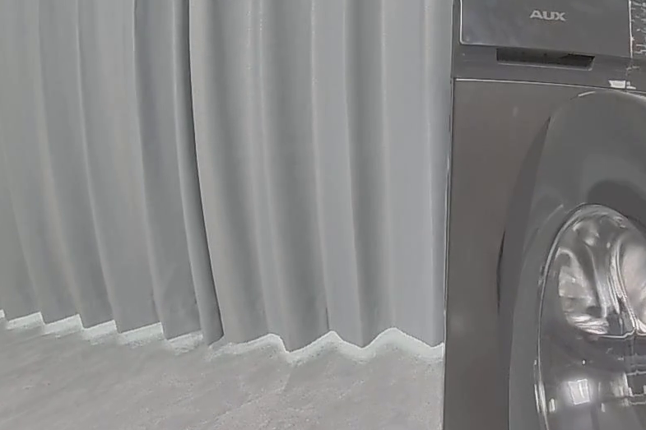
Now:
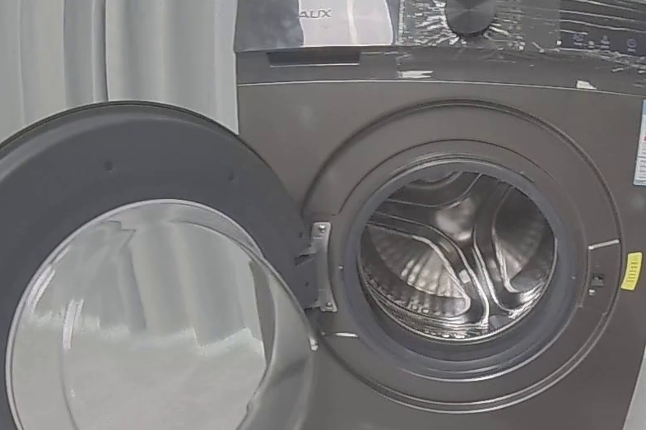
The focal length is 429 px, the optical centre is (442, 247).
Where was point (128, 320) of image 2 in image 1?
[203, 328]
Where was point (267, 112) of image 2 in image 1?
[484, 108]
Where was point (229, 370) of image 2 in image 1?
[326, 377]
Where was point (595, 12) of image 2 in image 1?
out of view
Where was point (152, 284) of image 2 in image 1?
[232, 289]
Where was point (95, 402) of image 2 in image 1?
[184, 420]
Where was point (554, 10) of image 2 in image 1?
out of view
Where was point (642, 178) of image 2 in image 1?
out of view
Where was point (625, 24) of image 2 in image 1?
out of view
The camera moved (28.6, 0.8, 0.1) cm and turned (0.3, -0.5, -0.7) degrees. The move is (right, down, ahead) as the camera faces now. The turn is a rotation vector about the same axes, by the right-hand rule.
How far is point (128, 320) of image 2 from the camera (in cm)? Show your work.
Same point in image 1: (203, 328)
Lens distortion: too large to triangulate
Depth by eye ≈ 112.9 cm
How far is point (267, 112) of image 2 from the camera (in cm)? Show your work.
Same point in image 1: (484, 108)
Lens distortion: too large to triangulate
Depth by eye ≈ 51.0 cm
